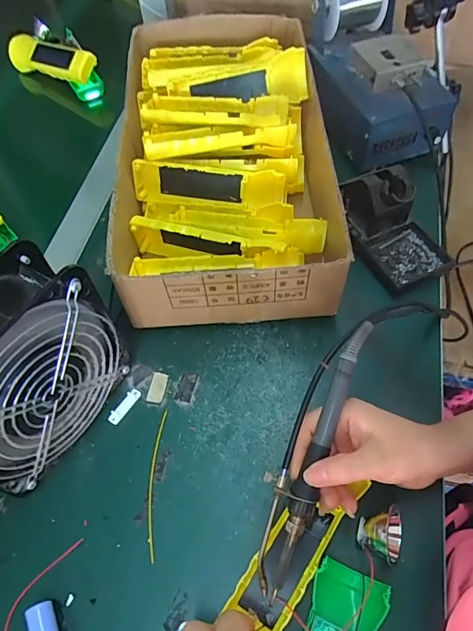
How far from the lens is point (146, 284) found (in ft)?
1.221

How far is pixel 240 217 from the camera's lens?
475mm

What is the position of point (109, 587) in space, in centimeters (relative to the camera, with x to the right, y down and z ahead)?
(-9.8, 21.0, 30.7)

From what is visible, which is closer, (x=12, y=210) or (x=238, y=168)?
(x=238, y=168)

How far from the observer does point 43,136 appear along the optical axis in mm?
1089

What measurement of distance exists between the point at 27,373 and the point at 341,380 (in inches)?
8.59

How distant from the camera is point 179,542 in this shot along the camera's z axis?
0.322 metres

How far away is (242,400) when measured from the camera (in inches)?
15.36

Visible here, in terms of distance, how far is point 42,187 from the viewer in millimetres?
1192

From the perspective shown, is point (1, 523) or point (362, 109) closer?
point (1, 523)

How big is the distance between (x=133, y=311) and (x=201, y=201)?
0.157 meters

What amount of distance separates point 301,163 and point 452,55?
0.354 m

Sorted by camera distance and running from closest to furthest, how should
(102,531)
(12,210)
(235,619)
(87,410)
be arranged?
(235,619)
(102,531)
(87,410)
(12,210)

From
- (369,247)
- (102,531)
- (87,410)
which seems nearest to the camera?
(102,531)

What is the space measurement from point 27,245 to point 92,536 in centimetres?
23.0

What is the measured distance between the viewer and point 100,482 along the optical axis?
354mm

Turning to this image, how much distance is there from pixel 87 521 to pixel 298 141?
0.474 metres

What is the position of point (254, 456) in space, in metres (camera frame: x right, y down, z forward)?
(0.015, 0.124, 0.359)

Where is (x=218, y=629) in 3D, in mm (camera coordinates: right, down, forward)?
(-11, 191, 238)

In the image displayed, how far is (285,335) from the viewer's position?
428 mm

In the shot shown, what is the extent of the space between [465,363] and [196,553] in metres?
0.468

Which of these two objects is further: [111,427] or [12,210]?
[12,210]

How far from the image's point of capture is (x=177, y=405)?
15.32 inches
